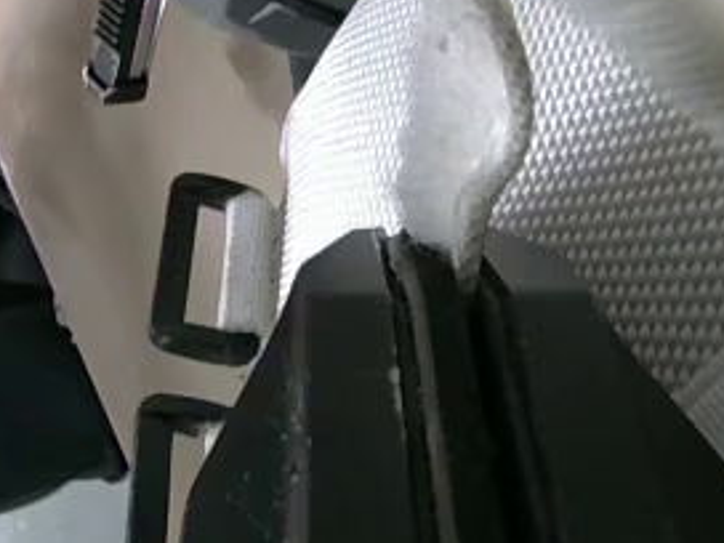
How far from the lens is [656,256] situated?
88 millimetres

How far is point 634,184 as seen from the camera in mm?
91

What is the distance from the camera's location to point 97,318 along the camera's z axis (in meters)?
0.346

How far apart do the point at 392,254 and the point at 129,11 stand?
159 mm

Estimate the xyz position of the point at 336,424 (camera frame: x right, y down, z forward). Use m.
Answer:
(-0.002, 0.009, 0.065)

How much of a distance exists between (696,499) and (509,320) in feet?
0.055

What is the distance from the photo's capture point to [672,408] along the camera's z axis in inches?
2.65

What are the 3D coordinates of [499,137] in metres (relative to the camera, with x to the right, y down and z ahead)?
(0.011, -0.011, 0.081)

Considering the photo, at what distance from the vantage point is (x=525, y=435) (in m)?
0.066

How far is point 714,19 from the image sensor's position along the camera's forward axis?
0.199 feet

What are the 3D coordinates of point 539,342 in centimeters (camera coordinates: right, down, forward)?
(1.2, 0.5, 7.1)

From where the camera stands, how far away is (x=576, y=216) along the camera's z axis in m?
0.096

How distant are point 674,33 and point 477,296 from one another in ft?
0.085

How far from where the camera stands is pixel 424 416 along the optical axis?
0.067 meters

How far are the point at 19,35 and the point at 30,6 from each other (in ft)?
0.044

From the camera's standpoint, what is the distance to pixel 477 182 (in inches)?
3.25
